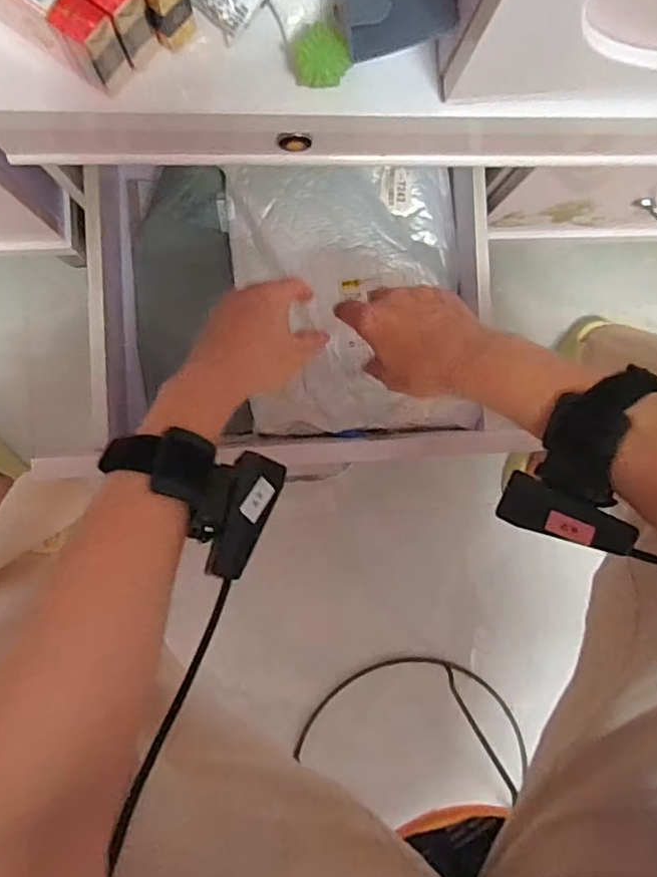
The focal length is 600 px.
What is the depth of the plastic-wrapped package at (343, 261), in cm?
57.5
